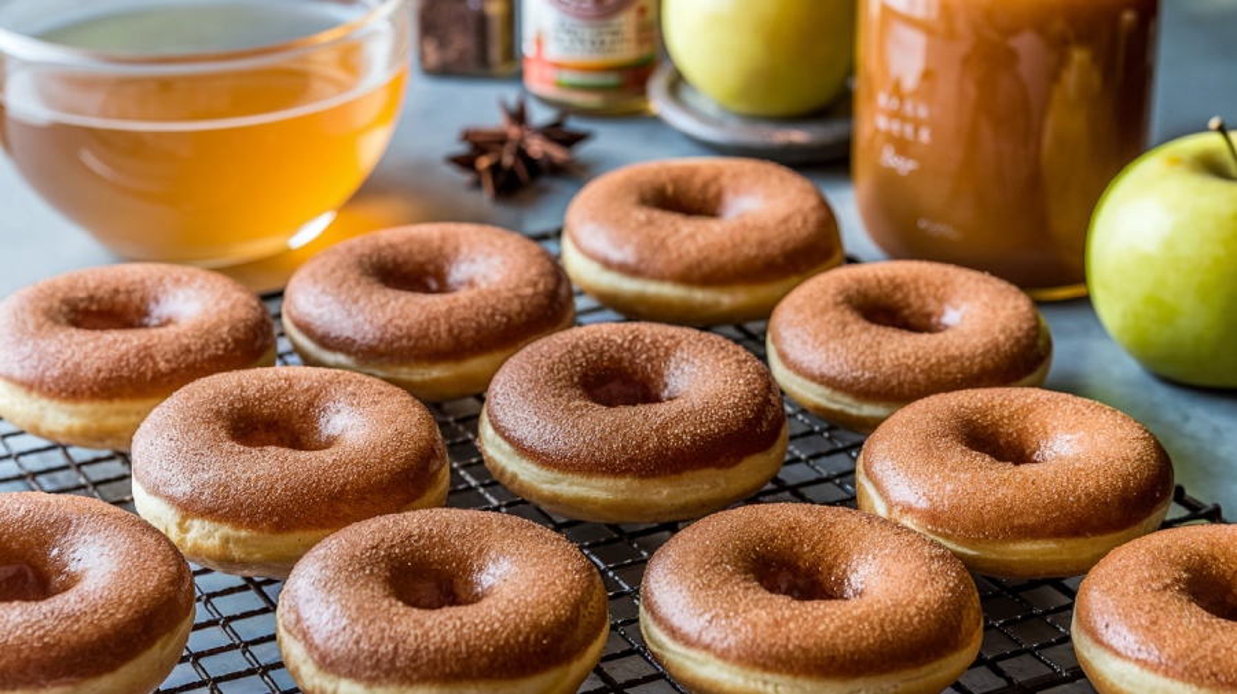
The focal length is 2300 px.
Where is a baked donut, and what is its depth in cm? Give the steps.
Location: (1017, 478)
Endpoints: (858, 465), (1171, 492)
Apparent size = sqrt((1171 - 858)^2 + (492 - 465)^2) = 314 px
Actual size: about 7.6 cm
Depth = focal length * actual size / apparent size = 2300 * 7.6 / 314 = 55.7 cm
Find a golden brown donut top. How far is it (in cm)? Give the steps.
Location: (811, 592)
Endpoints: (646, 579), (979, 606)
Apparent size = sqrt((979 - 646)^2 + (606 - 579)^2) = 334 px
Actual size: about 7.5 cm
Depth = focal length * actual size / apparent size = 2300 * 7.5 / 334 = 51.6 cm
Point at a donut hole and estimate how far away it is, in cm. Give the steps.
Location: (281, 433)
Endpoints: (231, 429), (334, 437)
Apparent size = sqrt((334 - 231)^2 + (437 - 429)^2) = 103 px
Actual size: about 2.6 cm
Depth = focal length * actual size / apparent size = 2300 * 2.6 / 103 = 58.1 cm
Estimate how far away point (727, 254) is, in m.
0.665
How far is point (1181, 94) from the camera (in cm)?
83.9
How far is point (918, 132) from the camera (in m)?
0.684
